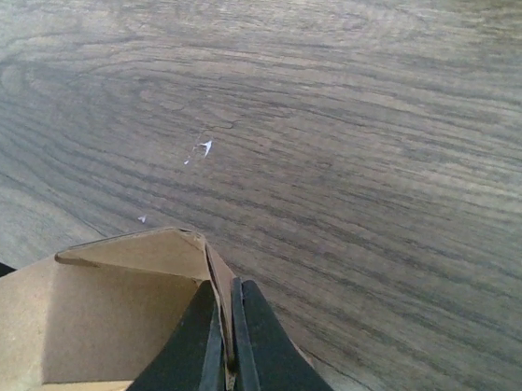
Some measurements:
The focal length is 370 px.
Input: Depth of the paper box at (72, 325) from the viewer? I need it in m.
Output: around 0.081 m
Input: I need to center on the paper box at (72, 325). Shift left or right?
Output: left
